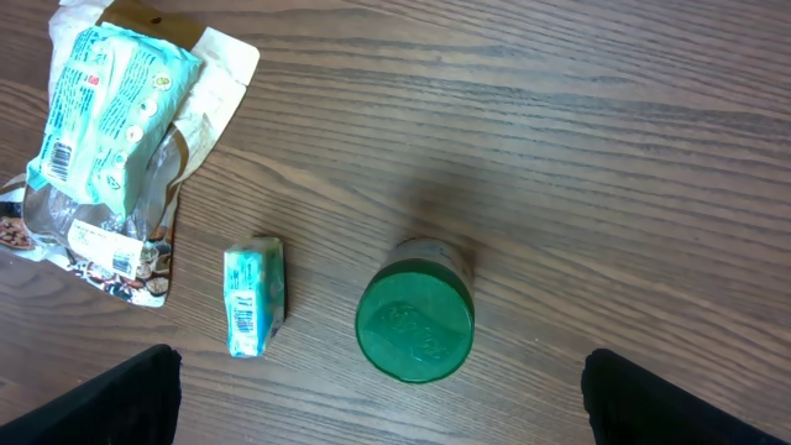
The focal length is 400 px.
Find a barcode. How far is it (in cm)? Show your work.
Position in the image: (58, 161)
Endpoints: (56, 177), (61, 143)
Size in pixels = √((61 − 56)² + (177 − 143)²) = 34 px
Actual size ≈ 2.3 cm
Depth = focal length × actual size / size in pixels = 400 × 2.3 / 34 = 27.1 cm
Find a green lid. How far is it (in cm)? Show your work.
Position in the image: (415, 317)
Endpoints: (414, 260), (414, 382)
Size in pixels = 382 − 260 = 122 px
Actual size ≈ 6.8 cm
Depth = focal length × actual size / size in pixels = 400 × 6.8 / 122 = 22.3 cm
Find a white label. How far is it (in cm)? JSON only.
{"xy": [111, 249], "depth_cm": 29.9}
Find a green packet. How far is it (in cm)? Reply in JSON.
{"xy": [253, 286], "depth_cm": 26.7}
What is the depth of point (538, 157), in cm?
27.0
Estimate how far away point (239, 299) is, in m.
0.268
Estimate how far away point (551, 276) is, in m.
0.282
